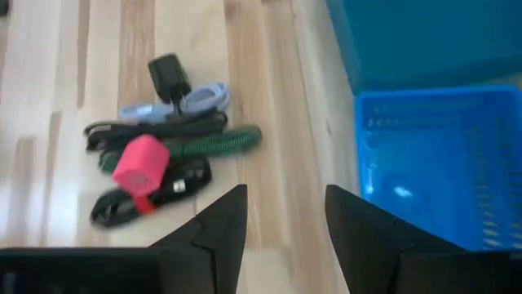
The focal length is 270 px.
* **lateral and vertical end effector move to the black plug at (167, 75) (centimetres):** 10.6 to the left, 3.2 up
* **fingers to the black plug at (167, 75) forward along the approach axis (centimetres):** 17.6
